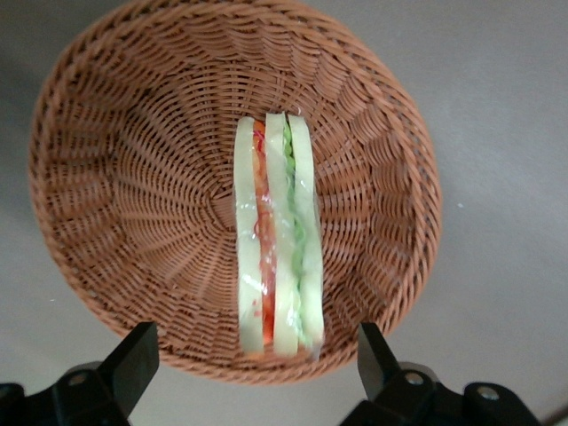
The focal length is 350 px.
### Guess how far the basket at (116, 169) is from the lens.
Looks like 0.282 m.

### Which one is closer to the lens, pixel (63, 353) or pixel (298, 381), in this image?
Closer: pixel (298, 381)

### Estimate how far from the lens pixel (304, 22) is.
About 0.188 m.

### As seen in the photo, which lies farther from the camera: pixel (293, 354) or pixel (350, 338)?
Pixel (350, 338) is farther.

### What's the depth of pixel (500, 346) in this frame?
0.313 m, roughly.

